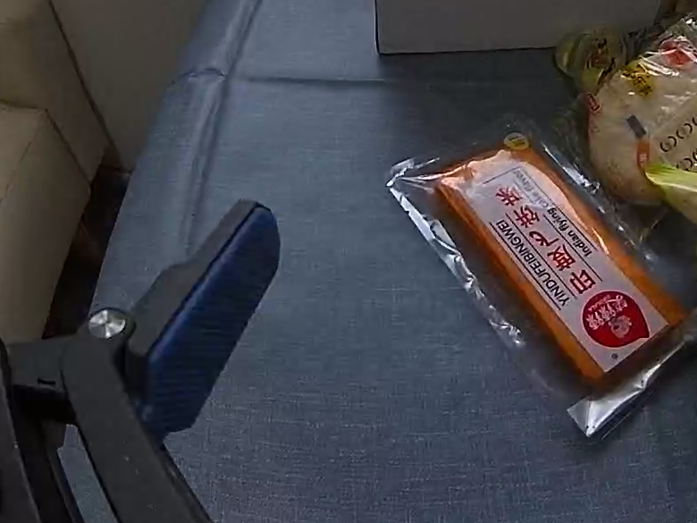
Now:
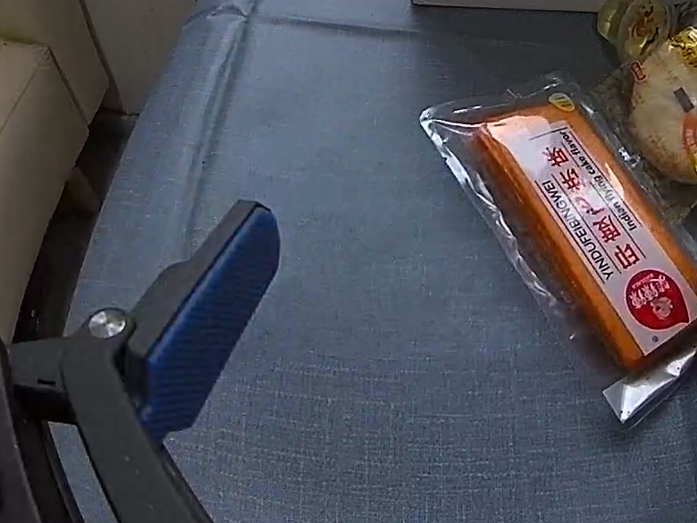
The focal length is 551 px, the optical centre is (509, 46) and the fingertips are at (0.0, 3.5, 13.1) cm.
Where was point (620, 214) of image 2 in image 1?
[575, 242]
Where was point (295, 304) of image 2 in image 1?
[279, 339]
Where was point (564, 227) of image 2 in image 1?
[519, 261]
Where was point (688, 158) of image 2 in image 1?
[644, 182]
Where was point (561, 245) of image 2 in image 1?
[517, 278]
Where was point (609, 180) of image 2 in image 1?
[564, 211]
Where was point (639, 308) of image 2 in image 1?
[596, 330]
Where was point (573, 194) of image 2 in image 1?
[527, 229]
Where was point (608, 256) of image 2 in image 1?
[564, 283]
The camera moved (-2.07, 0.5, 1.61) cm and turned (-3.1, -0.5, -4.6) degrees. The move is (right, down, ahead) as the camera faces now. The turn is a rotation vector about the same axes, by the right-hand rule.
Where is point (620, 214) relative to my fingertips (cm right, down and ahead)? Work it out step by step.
Match in image 1: (575, 242)
Lens distortion: small
Without the rotation = (575, 242) rotated by (3.1, 0.5, 4.6) degrees = (564, 214)
Disparity in x = 564 - 620 = -56 px
Pixels from centre = 564 - 509 = 55 px
Depth = (focal length · move right - pixels from centre · move ahead) / disparity = (551 · (-2.07) - 55 · 1.61) / (-56) = (-1140.57 - 88.55) / (-56) = -1229.12 / (-56) = 21.9 cm
Right of the camera ≈ 4.7 cm
Down from the camera ≈ 7.0 cm
From the fingertips = (right, down, depth) - fingertips = (4.7, 7.0, 21.9) - (0.0, 3.5, 13.1) = (4.7, 3.5, 8.8) cm
Between the fingers? no
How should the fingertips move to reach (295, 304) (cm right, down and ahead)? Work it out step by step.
Match in image 1: (279, 339)
Lens distortion: too large to triangulate
Depth ≈ 18.4 cm
Right of the camera ≈ -8.3 cm
Down from the camera ≈ 10.0 cm
From the fingertips = (right, down, depth) - fingertips = (-8.3, 10.0, 18.4) - (0.0, 3.5, 13.1) = (-8.3, 6.5, 5.3) cm
Between the fingers? no
